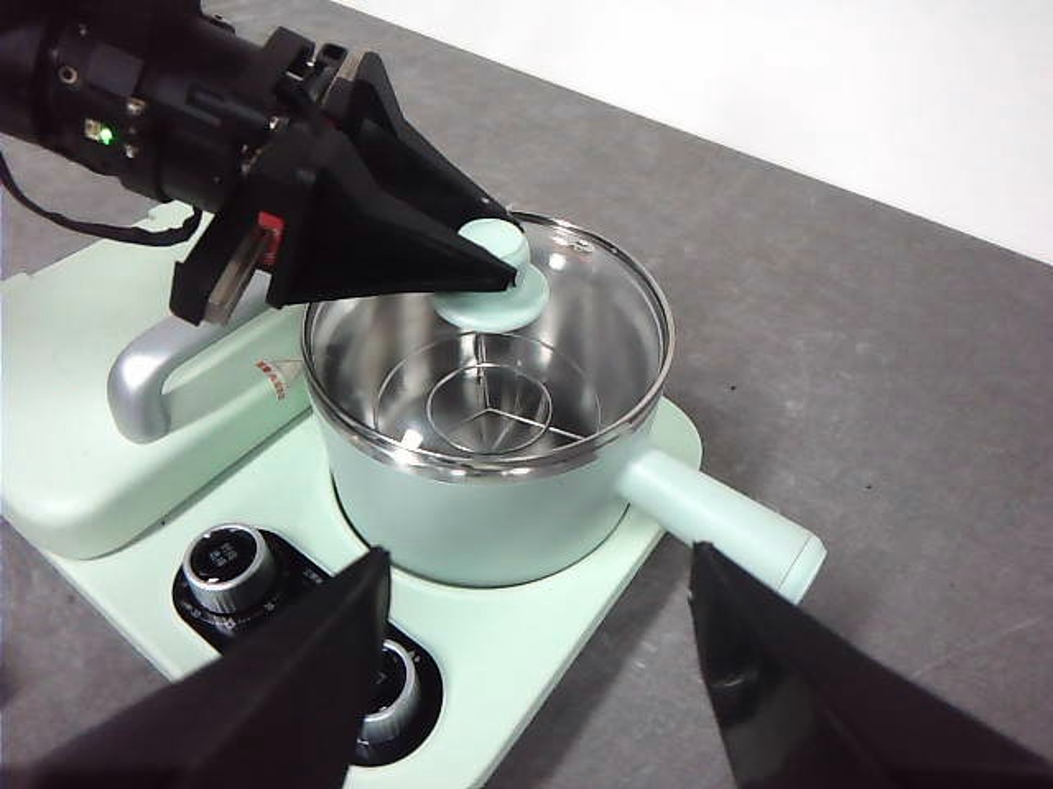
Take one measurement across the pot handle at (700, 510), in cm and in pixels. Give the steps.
True span ≈ 8.1 cm
Edge pixels: (624, 468), (815, 574)
Apparent span = sqrt((815 - 624)^2 + (574 - 468)^2) = 218 px
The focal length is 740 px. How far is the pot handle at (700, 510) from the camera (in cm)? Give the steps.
Depth = focal length * true span / apparent span = 740 * 8.1 / 218 = 27.5 cm
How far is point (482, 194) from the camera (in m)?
0.304
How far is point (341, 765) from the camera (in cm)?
10.1
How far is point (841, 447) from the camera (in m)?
0.468
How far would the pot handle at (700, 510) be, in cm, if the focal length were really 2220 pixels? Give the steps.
Depth = focal length * true span / apparent span = 2220 * 8.1 / 218 = 82.5 cm
